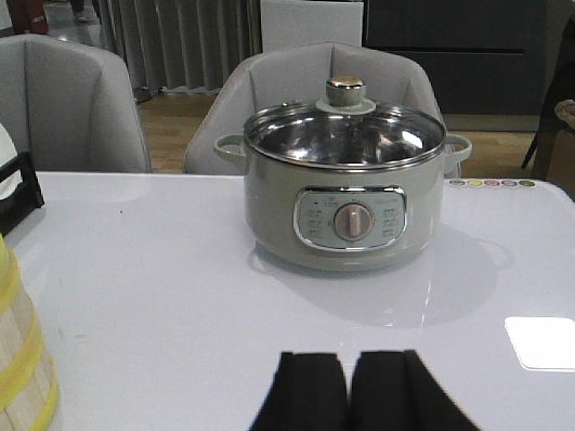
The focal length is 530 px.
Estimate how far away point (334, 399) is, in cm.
10.0
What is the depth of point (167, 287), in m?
0.59
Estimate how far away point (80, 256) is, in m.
0.64
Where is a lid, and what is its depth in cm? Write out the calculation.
Pixel: (344, 130)
Edges: (246, 123), (441, 123)
Size in pixels = 441 - 246 = 195 px
Actual size ≈ 23.3 cm
Distance = focal length * actual size / size in pixels = 530 * 23.3 / 195 = 63.3 cm
